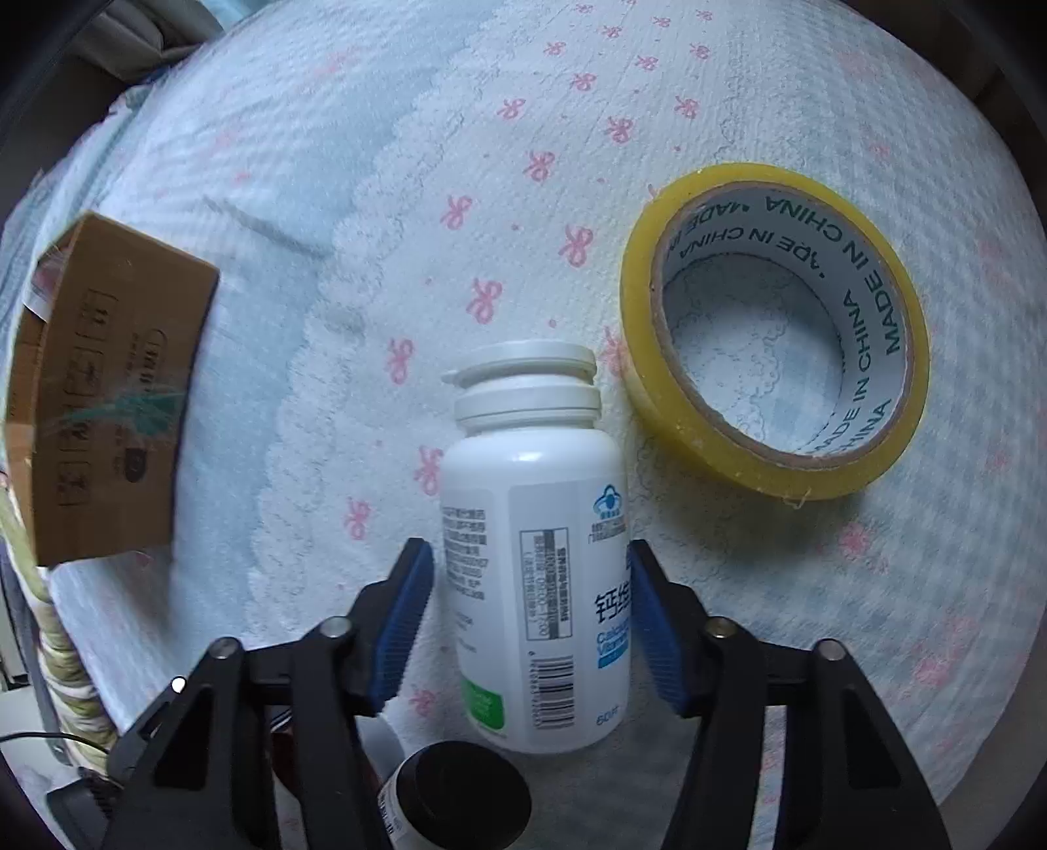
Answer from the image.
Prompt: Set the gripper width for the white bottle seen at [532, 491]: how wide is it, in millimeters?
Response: 42

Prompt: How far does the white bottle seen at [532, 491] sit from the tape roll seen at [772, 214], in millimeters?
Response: 101

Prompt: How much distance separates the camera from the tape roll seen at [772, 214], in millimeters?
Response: 83

